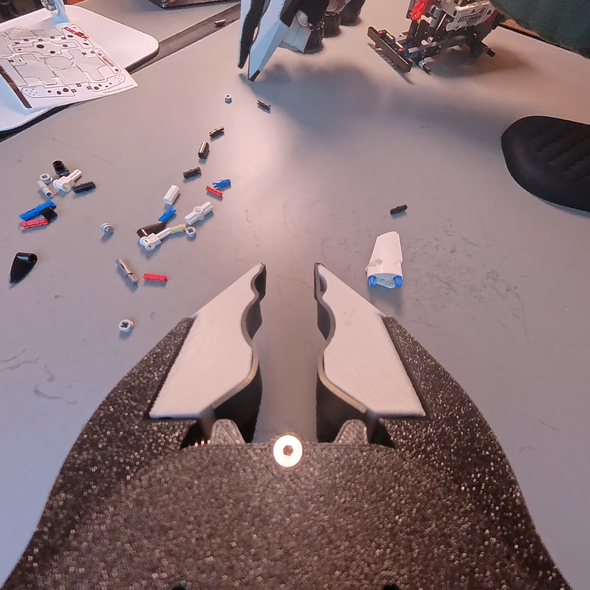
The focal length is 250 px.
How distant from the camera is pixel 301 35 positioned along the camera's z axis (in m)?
0.273

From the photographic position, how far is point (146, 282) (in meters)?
0.179

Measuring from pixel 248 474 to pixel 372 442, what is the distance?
0.115 feet

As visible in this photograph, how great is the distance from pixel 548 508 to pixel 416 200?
23.6cm

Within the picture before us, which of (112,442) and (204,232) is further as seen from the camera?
(204,232)

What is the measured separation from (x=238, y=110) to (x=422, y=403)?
0.326 meters

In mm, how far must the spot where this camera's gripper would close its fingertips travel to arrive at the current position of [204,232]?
96

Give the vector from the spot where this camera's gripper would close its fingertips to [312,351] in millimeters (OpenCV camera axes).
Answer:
(12, 53, 17)

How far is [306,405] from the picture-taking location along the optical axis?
0.154m

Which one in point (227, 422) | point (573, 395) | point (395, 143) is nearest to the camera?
point (227, 422)

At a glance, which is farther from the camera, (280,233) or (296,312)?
(280,233)

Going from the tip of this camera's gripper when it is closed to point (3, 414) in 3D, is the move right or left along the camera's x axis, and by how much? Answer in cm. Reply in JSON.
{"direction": "left", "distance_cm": 16.2}

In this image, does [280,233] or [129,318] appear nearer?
[129,318]

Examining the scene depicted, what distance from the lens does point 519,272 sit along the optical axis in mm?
213

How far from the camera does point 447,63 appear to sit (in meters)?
0.361

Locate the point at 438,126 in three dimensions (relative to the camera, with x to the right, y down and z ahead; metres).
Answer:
(0.170, -0.199, 0.293)

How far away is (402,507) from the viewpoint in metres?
0.045

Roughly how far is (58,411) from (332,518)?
0.174 m

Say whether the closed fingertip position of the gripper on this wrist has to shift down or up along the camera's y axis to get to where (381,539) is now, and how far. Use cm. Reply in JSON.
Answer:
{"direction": "down", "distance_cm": 5.5}

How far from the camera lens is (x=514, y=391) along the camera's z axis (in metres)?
0.169

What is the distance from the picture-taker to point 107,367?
153 mm

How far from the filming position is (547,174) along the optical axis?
24.5 cm

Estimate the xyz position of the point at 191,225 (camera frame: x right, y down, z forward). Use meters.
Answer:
(-0.085, -0.057, 0.203)

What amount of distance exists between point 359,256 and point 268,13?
26.4 centimetres

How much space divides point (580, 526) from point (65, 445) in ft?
0.952

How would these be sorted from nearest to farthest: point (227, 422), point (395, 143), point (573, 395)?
point (227, 422) → point (573, 395) → point (395, 143)

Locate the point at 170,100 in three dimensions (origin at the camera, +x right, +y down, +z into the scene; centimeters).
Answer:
(-13.5, -21.1, 26.9)
